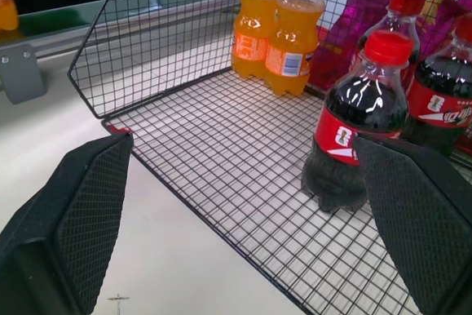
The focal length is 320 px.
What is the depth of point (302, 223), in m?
0.288
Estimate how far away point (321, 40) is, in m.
0.450
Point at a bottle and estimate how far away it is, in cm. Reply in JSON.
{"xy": [365, 100], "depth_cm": 23.6}
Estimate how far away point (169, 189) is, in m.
0.309
